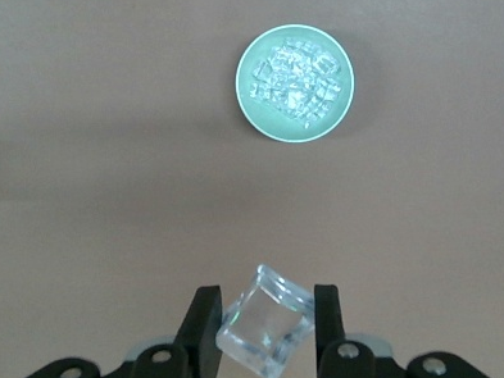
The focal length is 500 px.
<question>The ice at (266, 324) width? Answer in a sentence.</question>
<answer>The ice at (266, 324) has a width of 25 mm.</answer>
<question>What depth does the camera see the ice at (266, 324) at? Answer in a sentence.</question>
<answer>From the lens, the ice at (266, 324) is about 164 mm away.</answer>
